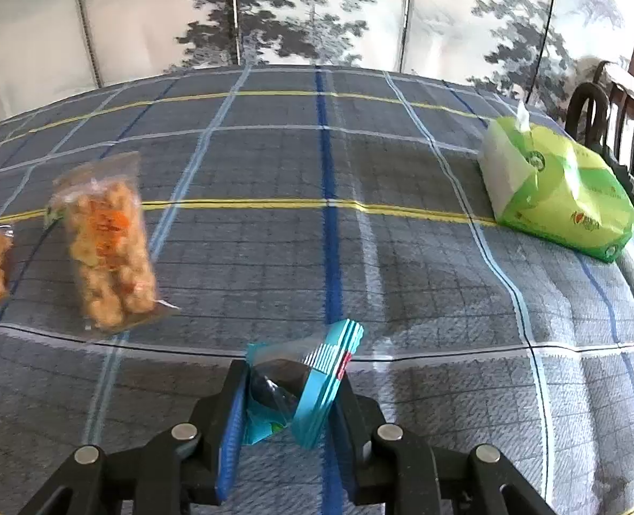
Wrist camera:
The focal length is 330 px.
Next: the green tissue pack at column 559, row 196 or the small teal snack packet at column 303, row 383, which is closer to the camera?
=> the small teal snack packet
how much deeper in the frame is pixel column 295, row 150 than pixel column 129, row 337
In mm, please.
=> 119 mm
How far away from the viewer does pixel column 463, row 457 sit in mm?
=> 66 mm
Quick one: depth of pixel column 489, row 362 in mm?
=> 137 mm
Taking depth into account, what's the distance between the green tissue pack at column 559, row 196 and the small teal snack packet at column 303, row 383 in mm?
=> 212 mm
checking depth order, pixel column 149, row 436 or pixel column 372, row 126 nearer the camera?
=> pixel column 149, row 436
Pixel column 210, row 256 is how far from the camera in mm?
=> 178 mm
